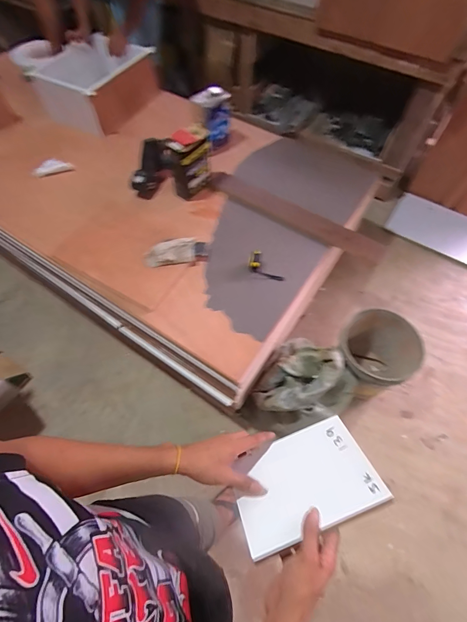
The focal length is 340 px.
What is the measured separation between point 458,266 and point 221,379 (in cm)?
154.9

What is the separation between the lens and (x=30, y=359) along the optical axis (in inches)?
58.56

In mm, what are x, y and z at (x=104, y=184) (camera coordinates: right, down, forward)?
(-545, -534, 1420)

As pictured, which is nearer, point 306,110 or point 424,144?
point 424,144

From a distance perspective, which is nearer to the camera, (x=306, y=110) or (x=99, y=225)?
(x=99, y=225)

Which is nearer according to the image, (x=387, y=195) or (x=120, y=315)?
(x=120, y=315)

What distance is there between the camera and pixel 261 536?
18.66 inches

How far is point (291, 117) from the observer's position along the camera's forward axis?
217.2cm

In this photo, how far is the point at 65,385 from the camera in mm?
1466

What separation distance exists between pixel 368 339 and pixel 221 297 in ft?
2.402

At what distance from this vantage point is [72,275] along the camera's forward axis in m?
1.275

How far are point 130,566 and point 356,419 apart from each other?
4.310ft

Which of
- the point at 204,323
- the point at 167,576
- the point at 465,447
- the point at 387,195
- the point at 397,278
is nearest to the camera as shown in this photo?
the point at 167,576

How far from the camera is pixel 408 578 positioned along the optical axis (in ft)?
3.743

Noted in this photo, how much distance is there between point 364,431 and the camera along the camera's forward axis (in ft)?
4.669

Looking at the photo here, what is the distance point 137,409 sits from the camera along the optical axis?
1431mm

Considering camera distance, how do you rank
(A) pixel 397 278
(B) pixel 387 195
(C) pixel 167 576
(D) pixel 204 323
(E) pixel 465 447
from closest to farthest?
(C) pixel 167 576, (D) pixel 204 323, (E) pixel 465 447, (A) pixel 397 278, (B) pixel 387 195

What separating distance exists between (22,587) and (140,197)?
55.80 inches

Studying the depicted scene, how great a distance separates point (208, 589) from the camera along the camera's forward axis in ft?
1.583

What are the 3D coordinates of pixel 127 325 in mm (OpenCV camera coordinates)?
(-412, 55, 1306)

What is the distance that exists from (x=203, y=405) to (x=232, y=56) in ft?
6.400

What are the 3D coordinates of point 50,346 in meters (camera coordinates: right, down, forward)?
(-0.828, 0.162, 1.521)

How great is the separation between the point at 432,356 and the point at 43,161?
1959mm
